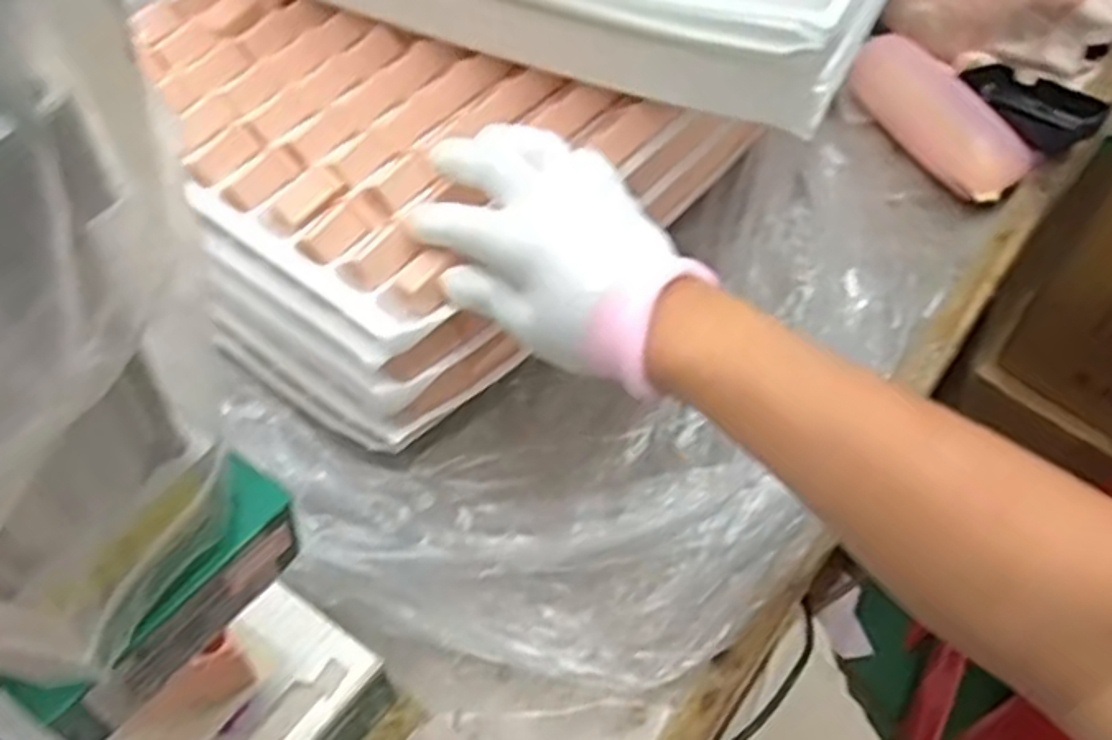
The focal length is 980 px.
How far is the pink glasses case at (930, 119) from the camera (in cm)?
68.3
